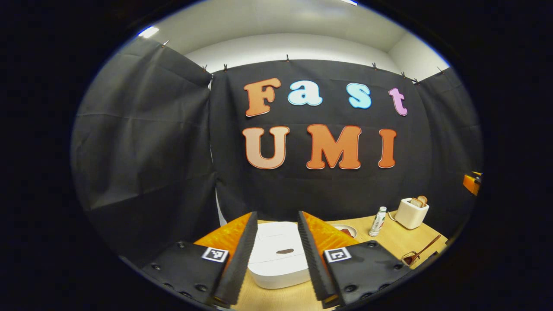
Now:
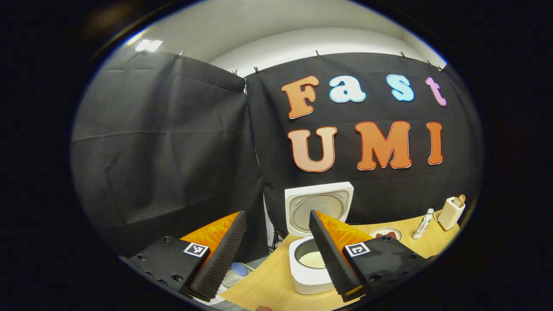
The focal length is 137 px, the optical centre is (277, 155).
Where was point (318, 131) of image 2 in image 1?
[271, 130]
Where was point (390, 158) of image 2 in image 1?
[339, 159]
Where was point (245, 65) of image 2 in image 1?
[216, 61]
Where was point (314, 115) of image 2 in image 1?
[270, 114]
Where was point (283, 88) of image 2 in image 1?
[246, 87]
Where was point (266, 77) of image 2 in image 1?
[232, 75]
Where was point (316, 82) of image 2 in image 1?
[278, 84]
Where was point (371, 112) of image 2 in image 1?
[324, 115]
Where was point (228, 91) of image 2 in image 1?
[193, 84]
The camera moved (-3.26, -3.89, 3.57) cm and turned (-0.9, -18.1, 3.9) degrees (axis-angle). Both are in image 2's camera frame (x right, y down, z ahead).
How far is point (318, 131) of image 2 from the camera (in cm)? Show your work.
Same point in image 1: (271, 130)
Lens distortion: small
Corrected for the turn = (271, 130) rotated by (0.9, 18.1, -3.9) degrees = (313, 126)
Parallax in x = 313 - 318 = -5 px, too small to triangulate
Estimated depth ~ 83.5 cm
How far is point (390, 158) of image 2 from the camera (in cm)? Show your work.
Same point in image 1: (339, 159)
Lens distortion: too large to triangulate
Estimated depth ~ 61.1 cm
